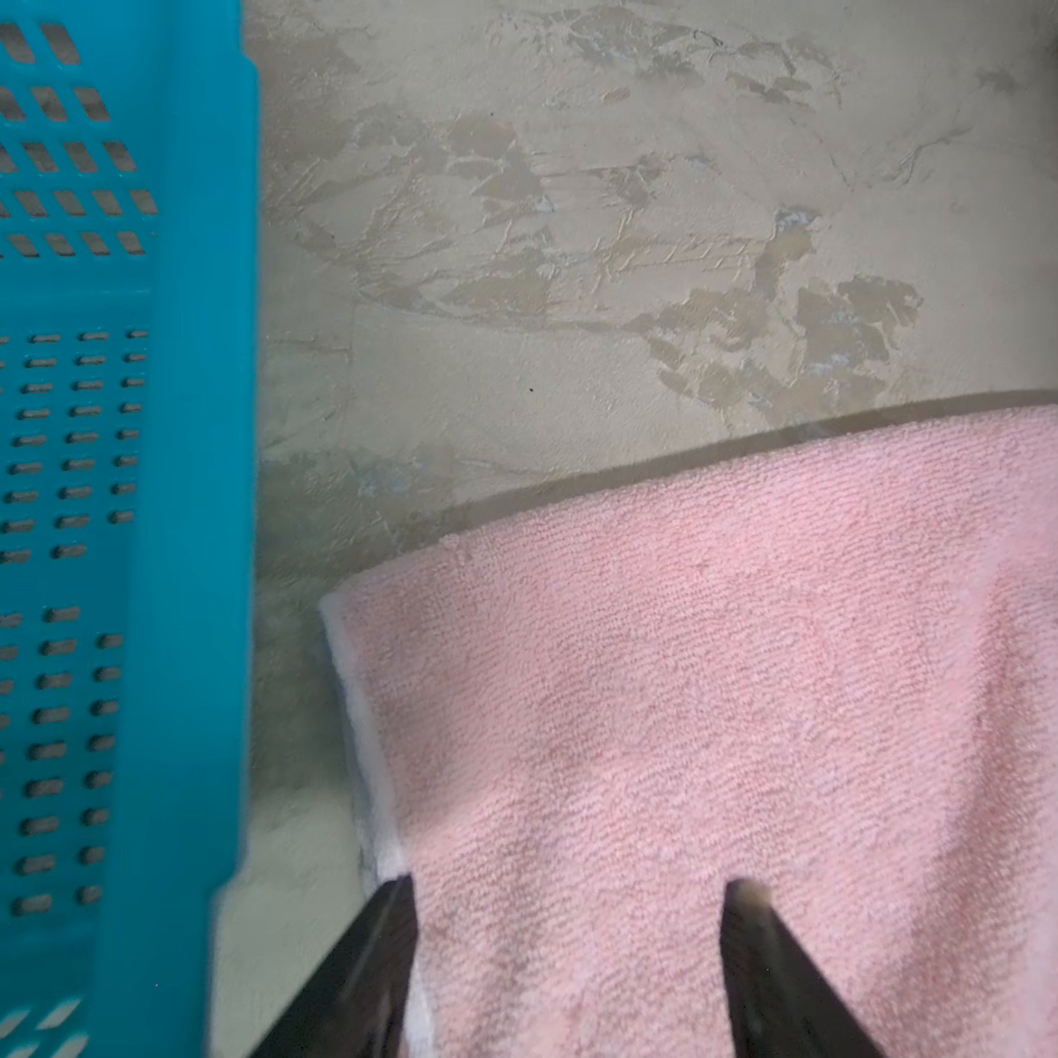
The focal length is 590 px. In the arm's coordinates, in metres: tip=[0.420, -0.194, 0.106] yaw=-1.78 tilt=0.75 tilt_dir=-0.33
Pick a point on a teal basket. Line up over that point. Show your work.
Teal basket: pixel (6, 156)
Going straight down, the gripper lands at: (529, 775)
Error right in the image ≈ -0.159 m
Error up in the image ≈ 0.168 m
Image right, in the arm's axes = (cos(yaw), sin(yaw)) = (cos(-1.78), sin(-1.78)) = (-0.208, -0.978)
Image up, in the arm's axes = (-sin(yaw), cos(yaw)) = (0.978, -0.208)
Move = error right × image right + error up × image up = -0.159 × (-0.208, -0.978) + 0.168 × (0.978, -0.208) = (0.197, 0.121) m
New position = tip + move = (0.420, -0.194) + (0.197, 0.121) = (0.617, -0.073) m
Distance to move = √(0.197² + 0.121²) = 0.231 m
Already lined up (within 0.02 m)? 0.231 ≥ 0.02, so no
